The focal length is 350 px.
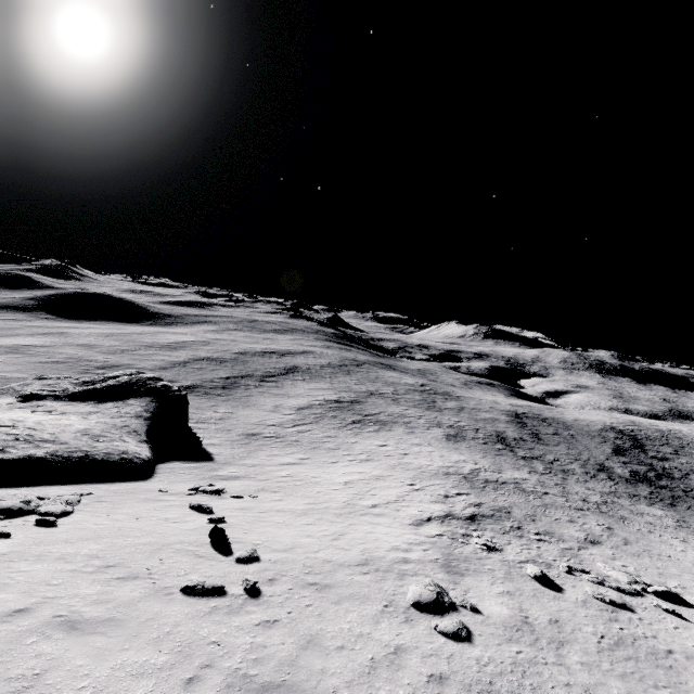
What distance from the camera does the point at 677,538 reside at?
25.1 metres

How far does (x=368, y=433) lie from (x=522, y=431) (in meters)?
26.2

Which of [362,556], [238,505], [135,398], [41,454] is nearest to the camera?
[362,556]

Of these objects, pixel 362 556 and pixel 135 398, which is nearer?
pixel 362 556

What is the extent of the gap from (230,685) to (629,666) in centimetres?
1067

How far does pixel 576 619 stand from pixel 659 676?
236cm

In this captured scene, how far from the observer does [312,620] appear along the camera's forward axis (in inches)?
358

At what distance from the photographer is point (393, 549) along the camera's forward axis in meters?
14.8

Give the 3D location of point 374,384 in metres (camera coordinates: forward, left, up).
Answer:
(68.50, -5.46, -7.39)

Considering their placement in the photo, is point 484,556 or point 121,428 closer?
point 484,556

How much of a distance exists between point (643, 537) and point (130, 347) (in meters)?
86.1

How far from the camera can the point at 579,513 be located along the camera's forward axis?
25406 millimetres

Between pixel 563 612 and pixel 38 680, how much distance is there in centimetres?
1447

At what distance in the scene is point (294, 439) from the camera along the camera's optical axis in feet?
121

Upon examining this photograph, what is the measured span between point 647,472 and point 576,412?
118ft

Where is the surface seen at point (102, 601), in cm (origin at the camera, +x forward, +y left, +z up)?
(821, 579, -602)

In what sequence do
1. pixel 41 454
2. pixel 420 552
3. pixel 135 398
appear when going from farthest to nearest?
pixel 135 398 > pixel 41 454 > pixel 420 552

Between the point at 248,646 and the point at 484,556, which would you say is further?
the point at 484,556

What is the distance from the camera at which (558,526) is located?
2216 cm

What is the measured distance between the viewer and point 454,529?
61.5 feet

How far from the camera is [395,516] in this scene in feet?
63.3

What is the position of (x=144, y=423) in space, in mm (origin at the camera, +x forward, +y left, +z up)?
(29141, 16984, -6420)

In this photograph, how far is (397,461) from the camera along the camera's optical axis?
31.3 meters
